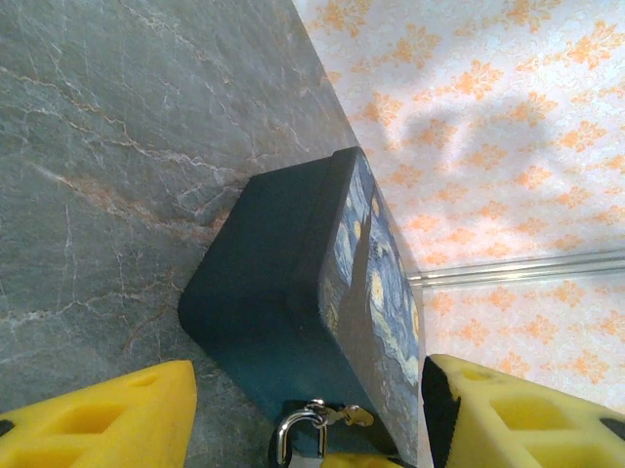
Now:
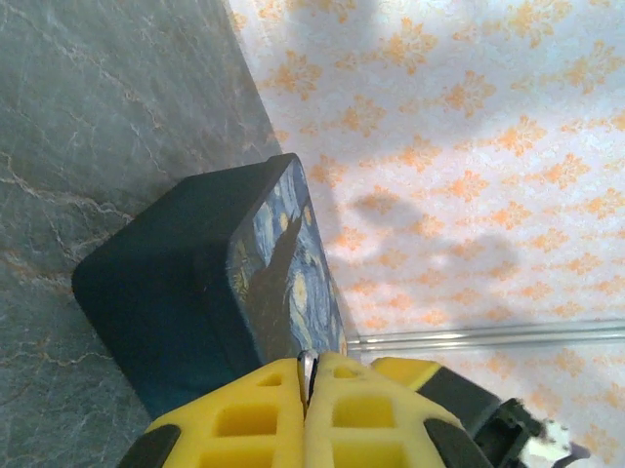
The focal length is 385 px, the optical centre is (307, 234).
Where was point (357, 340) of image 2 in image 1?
[419, 276]
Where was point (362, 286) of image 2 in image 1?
[421, 222]
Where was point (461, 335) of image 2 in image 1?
[525, 266]
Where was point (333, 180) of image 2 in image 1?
[387, 118]
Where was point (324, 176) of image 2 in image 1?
[378, 115]
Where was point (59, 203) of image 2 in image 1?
[163, 160]
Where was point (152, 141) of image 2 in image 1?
[224, 97]
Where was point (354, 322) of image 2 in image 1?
[415, 258]
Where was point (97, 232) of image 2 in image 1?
[193, 182]
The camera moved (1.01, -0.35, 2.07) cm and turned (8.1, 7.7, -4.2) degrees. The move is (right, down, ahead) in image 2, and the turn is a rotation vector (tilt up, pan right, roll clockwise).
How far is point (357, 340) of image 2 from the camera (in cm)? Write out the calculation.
In image 1: (419, 276)
Lens distortion: small
With the camera's turn undone = (419, 276) rotated by (-8.1, -7.7, 4.2) degrees = (362, 337)
Disparity in x = 362 - 357 = 5 px, too small to triangulate
Estimated depth ≈ 85.6 cm
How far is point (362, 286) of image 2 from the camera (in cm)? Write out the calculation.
In image 1: (421, 222)
Lens distortion: small
With the camera's turn undone = (421, 222) rotated by (-8.1, -7.7, 4.2) degrees = (366, 283)
Disparity in x = 366 - 362 = 4 px, too small to triangulate
Estimated depth ≈ 73.5 cm
